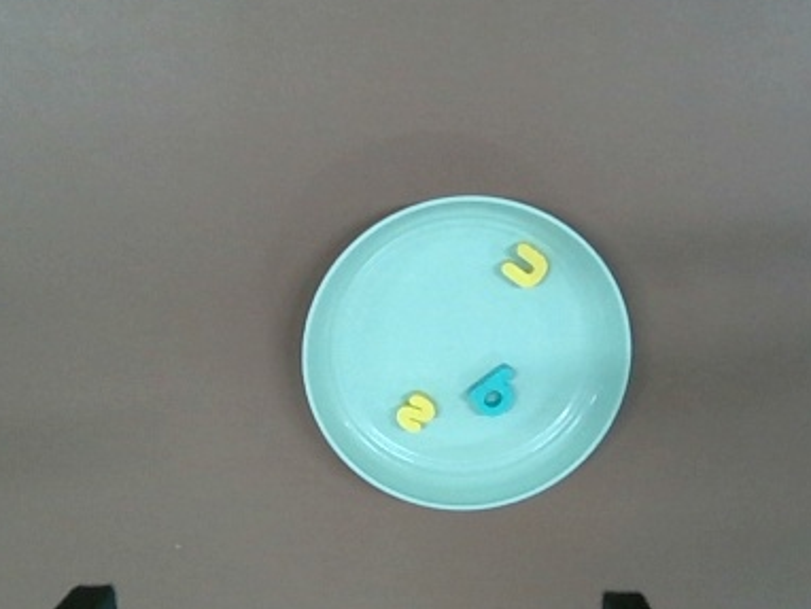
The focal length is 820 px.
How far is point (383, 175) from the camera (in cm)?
48.7
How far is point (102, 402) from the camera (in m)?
0.518
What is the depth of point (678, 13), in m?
0.469
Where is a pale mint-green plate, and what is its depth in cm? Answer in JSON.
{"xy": [419, 317], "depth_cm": 50.8}
